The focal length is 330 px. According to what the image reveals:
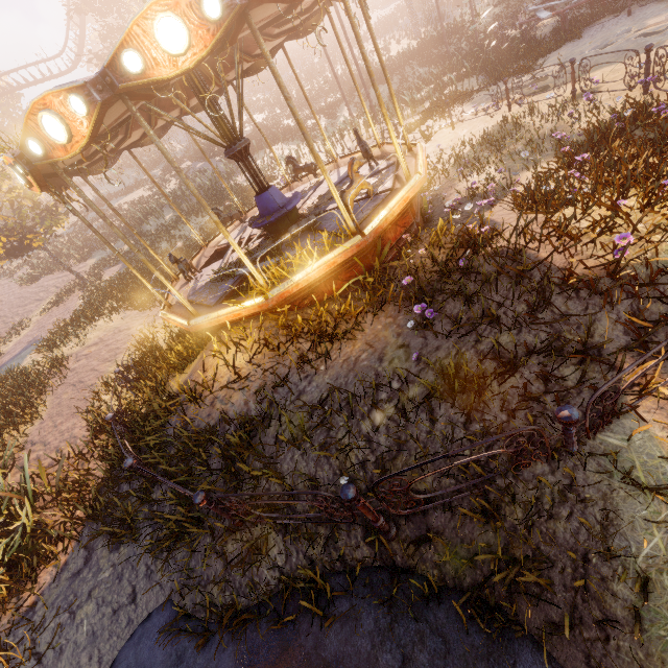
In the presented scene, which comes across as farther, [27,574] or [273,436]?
[27,574]

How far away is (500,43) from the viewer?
18.9 metres

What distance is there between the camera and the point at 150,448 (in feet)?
18.8

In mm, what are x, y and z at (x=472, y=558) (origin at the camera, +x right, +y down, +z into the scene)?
(1307, 2126, 3156)

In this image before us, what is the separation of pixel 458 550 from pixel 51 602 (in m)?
6.07

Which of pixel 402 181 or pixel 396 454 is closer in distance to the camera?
pixel 396 454

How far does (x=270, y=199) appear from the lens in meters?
8.46

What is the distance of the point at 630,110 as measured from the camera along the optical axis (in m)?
6.70

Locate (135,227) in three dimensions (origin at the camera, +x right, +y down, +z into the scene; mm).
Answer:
(-13013, -7002, 21859)

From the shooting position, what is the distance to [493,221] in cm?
663

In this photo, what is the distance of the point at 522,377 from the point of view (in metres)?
3.72

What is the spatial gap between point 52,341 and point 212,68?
10.5 metres

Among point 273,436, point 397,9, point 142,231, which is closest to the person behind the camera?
point 273,436

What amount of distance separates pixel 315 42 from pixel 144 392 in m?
65.0

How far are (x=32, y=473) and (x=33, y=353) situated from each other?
7216 mm

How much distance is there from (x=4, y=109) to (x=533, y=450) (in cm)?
5633

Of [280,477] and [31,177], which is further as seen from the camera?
[31,177]

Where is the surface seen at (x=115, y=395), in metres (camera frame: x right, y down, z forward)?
(-5.28, 1.47, 8.06)

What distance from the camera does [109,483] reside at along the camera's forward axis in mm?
6062

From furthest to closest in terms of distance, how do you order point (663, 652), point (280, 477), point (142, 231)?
point (142, 231) → point (280, 477) → point (663, 652)

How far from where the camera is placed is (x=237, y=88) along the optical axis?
7785mm

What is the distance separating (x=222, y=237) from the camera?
11492mm

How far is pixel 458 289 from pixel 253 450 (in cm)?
380
